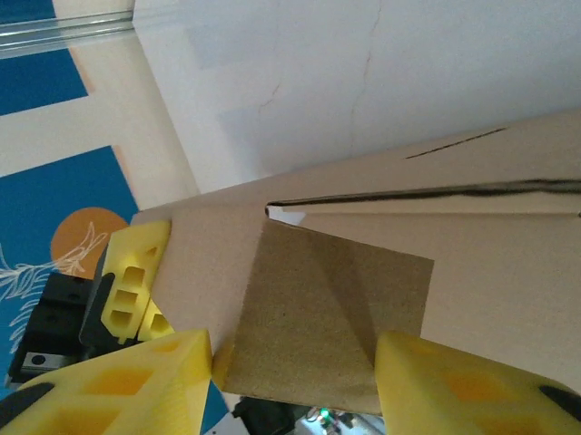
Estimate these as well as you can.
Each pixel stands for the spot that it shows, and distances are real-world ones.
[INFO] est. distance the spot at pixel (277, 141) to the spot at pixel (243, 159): 11.4 cm.
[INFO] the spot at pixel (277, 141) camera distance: 40.5 cm.
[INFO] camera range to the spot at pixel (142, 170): 78.3 cm.
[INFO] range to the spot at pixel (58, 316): 20.4 cm.
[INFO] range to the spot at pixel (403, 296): 10.3 cm.
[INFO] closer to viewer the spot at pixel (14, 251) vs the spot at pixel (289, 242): The spot at pixel (289, 242).
